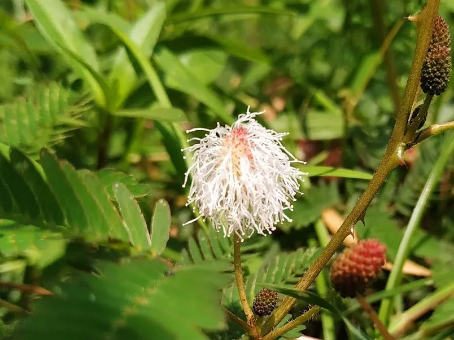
Hey, which is nearer the camera, the fern-like leaflet @ (x=38, y=119) or the white fluffy flower head @ (x=243, y=177)? white fluffy flower head
Does a 0.04 m opening suffice to grasp the white fluffy flower head @ (x=243, y=177) across its width? Yes.
Please determine how far apart the white fluffy flower head @ (x=243, y=177) and the fern-like leaflet @ (x=38, y=119) are. Give it in metres. Roughly is fine. 0.07
